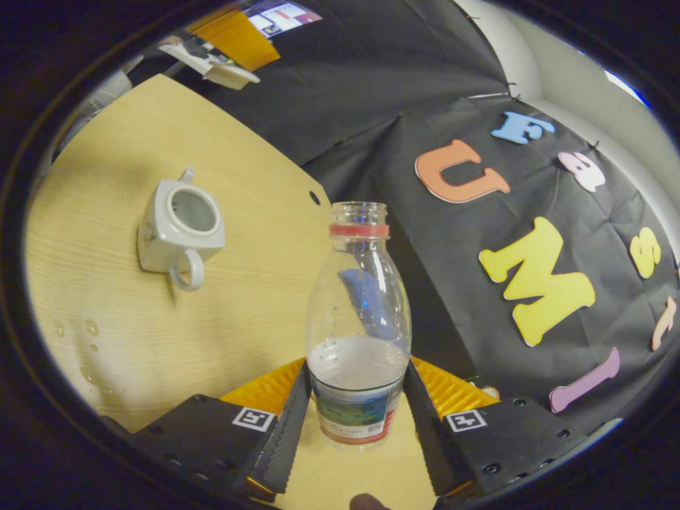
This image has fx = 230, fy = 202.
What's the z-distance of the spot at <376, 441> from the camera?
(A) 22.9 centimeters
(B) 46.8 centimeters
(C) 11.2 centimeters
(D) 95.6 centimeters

C

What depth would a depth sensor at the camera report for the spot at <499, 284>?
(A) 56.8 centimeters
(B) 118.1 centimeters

A

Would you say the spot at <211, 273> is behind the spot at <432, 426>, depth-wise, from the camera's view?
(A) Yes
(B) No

A

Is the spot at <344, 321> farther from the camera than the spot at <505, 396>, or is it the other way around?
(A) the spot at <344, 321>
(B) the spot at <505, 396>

B

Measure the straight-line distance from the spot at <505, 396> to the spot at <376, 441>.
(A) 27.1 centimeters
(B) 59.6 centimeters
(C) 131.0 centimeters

B

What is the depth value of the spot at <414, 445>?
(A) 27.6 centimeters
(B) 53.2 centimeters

A

